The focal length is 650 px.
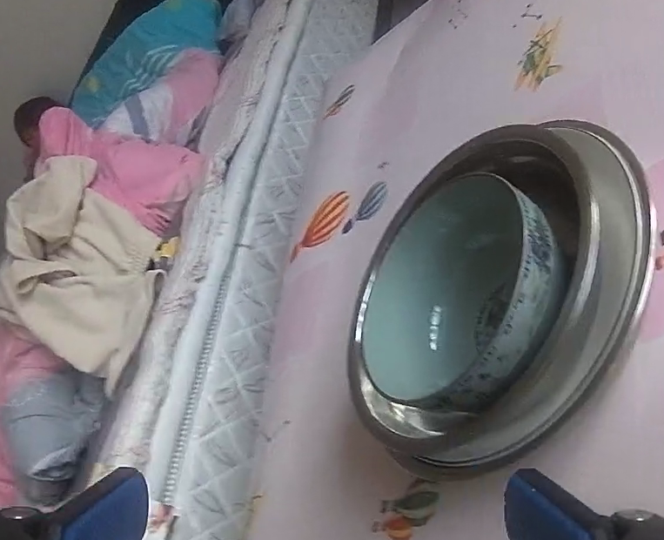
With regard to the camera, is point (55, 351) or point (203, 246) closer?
point (203, 246)

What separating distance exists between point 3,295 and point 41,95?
5.636 feet

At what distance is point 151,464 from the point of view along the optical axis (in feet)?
2.489

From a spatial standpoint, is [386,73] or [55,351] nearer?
[386,73]

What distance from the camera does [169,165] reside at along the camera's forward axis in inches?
50.86

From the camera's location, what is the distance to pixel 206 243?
0.976 m

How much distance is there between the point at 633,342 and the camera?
0.962ft

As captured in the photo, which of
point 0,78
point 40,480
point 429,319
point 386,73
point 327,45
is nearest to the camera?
point 429,319

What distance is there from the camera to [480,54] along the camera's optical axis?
583 millimetres

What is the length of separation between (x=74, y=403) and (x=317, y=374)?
0.821 m

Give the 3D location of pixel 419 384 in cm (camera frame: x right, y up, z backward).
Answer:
(4.5, -5.9, -33.1)

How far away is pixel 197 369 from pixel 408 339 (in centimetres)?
57.1

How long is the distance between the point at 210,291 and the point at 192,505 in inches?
12.28

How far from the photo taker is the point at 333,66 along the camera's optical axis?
55.25 inches

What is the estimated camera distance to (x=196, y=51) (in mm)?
1682

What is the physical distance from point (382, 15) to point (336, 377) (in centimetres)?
140.8

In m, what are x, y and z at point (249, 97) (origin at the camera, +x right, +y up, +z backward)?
(-0.157, 0.331, -1.215)

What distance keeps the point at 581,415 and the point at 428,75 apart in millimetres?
449

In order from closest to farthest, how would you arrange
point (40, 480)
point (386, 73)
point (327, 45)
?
1. point (386, 73)
2. point (40, 480)
3. point (327, 45)

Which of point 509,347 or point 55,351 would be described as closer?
point 509,347

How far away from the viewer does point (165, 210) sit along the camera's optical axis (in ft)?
4.008

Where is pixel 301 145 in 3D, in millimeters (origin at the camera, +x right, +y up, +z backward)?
(-57, 235, -1210)

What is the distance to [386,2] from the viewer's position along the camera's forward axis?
172.5 cm
